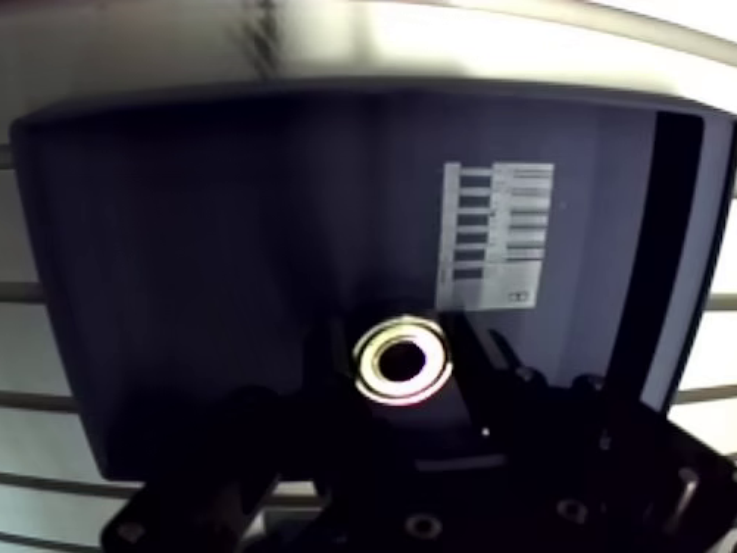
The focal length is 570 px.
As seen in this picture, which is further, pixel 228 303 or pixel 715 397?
pixel 715 397

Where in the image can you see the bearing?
(402, 361)

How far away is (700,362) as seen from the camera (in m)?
0.222

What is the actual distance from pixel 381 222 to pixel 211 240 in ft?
0.169

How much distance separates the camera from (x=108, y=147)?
0.485 ft

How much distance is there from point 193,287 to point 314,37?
0.085m

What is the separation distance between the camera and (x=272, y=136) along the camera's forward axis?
0.154m

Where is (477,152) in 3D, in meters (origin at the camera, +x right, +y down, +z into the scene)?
(0.033, -0.037, 0.163)

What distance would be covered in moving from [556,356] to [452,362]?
0.152ft

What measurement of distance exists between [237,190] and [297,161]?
2.0cm

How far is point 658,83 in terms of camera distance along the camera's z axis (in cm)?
16.4

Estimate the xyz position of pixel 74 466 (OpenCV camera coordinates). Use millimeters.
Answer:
(-124, 82, 208)

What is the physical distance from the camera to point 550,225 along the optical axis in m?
0.176

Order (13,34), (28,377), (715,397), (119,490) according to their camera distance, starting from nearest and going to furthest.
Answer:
(13,34), (28,377), (119,490), (715,397)

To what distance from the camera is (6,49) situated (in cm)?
13.4

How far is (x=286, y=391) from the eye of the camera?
0.189m

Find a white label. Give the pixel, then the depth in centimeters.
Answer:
(497, 237), 17.5 centimeters

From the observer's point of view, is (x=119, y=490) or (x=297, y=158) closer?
(x=297, y=158)

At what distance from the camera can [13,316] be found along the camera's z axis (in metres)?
0.174
